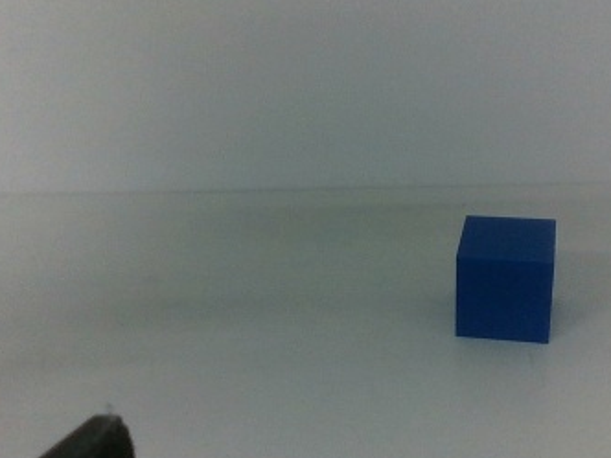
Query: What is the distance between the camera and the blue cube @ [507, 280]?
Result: 427 mm
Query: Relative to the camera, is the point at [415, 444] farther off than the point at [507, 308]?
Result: no
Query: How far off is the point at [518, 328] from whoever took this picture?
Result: 441 mm
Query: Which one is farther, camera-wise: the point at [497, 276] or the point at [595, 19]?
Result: the point at [595, 19]
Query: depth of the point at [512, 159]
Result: 630 mm
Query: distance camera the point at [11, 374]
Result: 449 mm
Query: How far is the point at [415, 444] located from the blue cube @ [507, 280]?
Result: 102 mm
